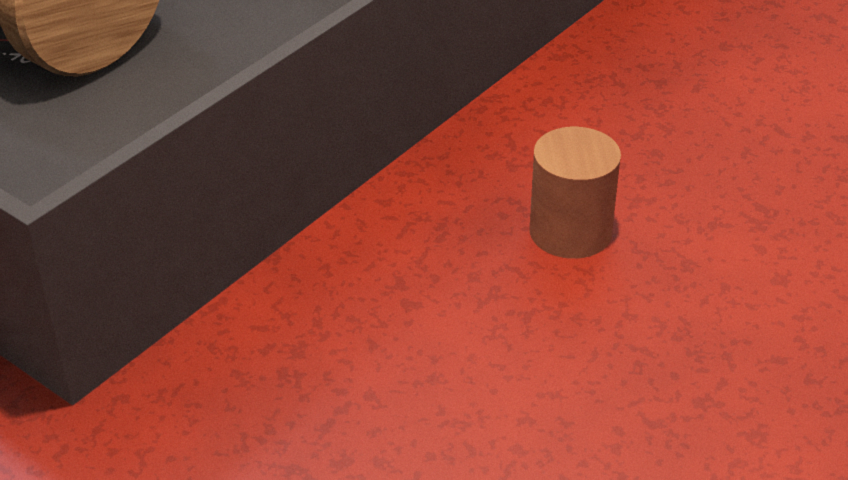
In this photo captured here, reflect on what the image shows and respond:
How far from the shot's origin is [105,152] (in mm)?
538

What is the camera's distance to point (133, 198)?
42.7cm

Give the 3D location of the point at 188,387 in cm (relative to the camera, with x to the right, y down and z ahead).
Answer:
(-7.5, 4.7, 45.1)

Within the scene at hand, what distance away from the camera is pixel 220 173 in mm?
456

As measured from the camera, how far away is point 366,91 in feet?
1.651

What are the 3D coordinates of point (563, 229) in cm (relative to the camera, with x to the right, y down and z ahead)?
(4.8, -0.4, 48.8)

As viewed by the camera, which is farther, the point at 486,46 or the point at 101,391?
the point at 486,46

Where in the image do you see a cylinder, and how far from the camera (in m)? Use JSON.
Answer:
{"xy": [574, 192], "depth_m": 0.476}

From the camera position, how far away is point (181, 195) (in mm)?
444

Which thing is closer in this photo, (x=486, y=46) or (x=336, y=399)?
(x=336, y=399)

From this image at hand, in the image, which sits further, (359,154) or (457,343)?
(359,154)

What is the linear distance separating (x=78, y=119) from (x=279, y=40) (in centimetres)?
9.3

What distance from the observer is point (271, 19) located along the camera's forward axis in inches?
23.89

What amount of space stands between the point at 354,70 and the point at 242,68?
0.333ft

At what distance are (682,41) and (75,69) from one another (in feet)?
0.821

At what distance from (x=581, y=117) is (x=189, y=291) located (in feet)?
0.584

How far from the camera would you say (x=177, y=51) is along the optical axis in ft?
1.932

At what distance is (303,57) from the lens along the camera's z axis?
465 millimetres
